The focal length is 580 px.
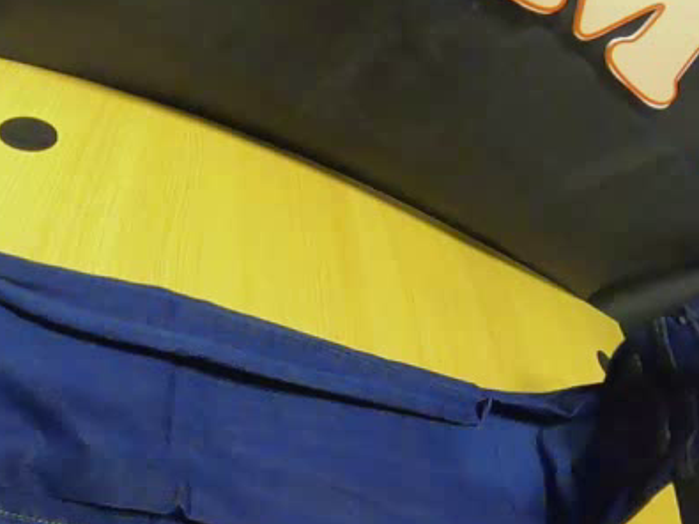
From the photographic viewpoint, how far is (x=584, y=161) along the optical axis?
25.9cm

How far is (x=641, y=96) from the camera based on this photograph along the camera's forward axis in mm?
224

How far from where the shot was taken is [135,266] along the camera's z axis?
163mm

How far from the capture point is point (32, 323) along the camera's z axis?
130 mm

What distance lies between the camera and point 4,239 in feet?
0.463
